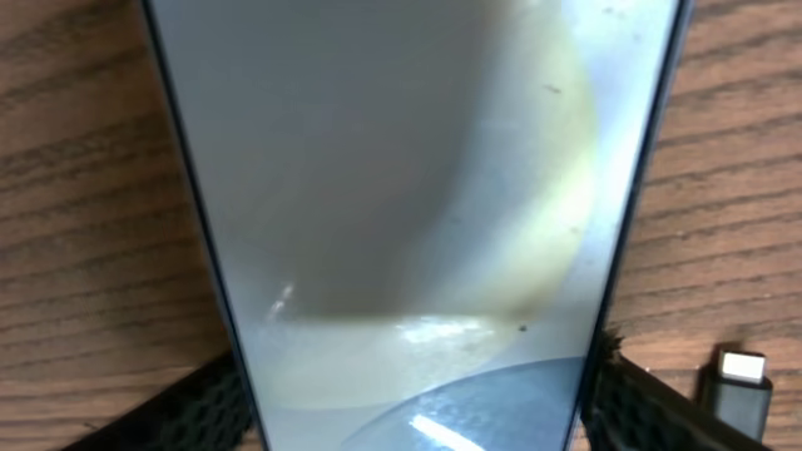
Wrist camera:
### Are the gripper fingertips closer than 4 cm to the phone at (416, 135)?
no

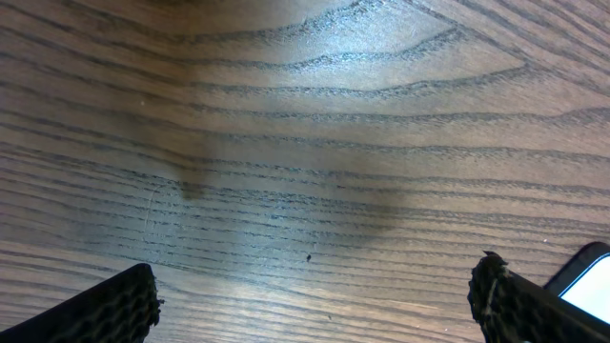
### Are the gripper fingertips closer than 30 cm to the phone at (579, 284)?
yes

